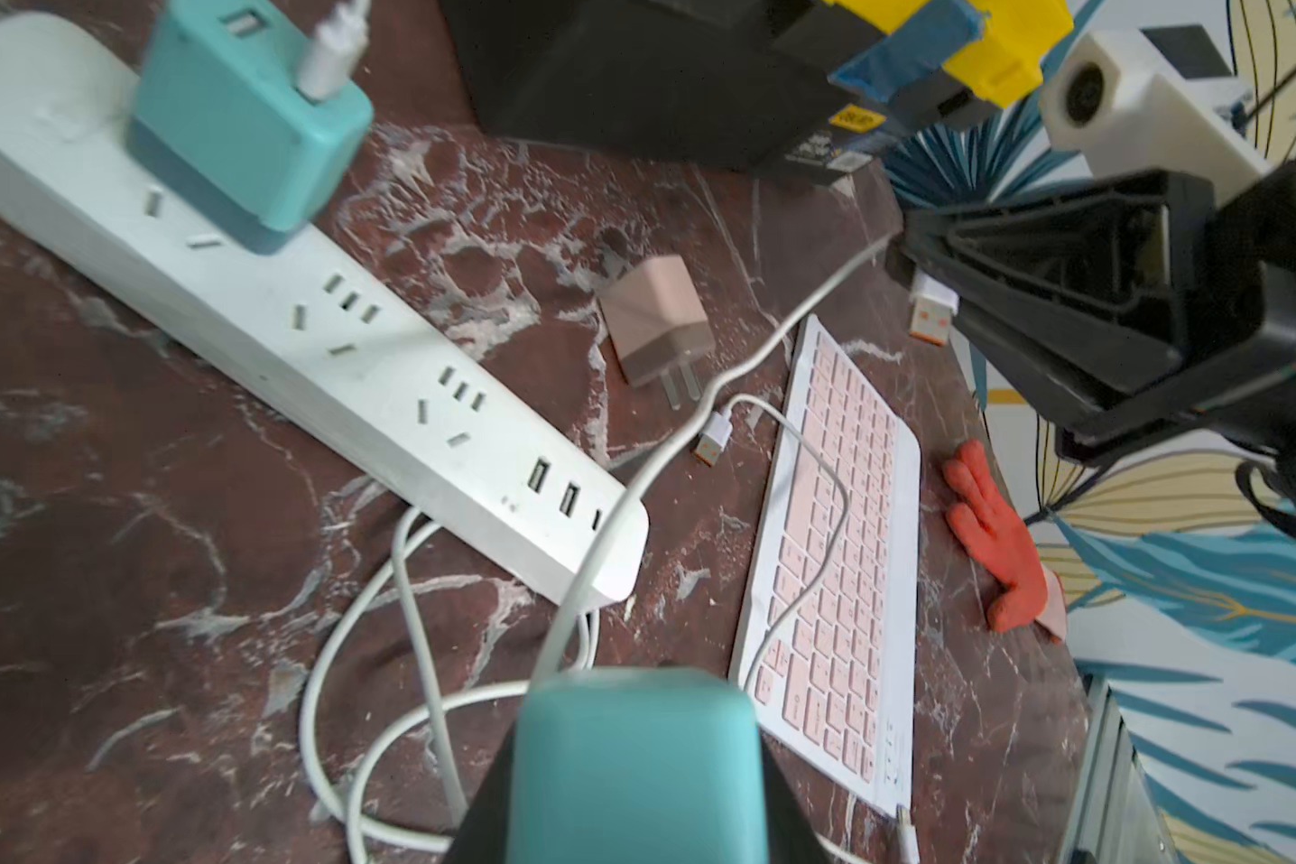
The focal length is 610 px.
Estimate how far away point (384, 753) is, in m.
0.18
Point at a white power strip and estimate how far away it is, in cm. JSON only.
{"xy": [291, 319], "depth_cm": 16.7}
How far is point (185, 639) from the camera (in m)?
0.15
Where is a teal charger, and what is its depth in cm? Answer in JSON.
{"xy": [255, 150], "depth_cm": 14.1}
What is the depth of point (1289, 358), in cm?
15.0
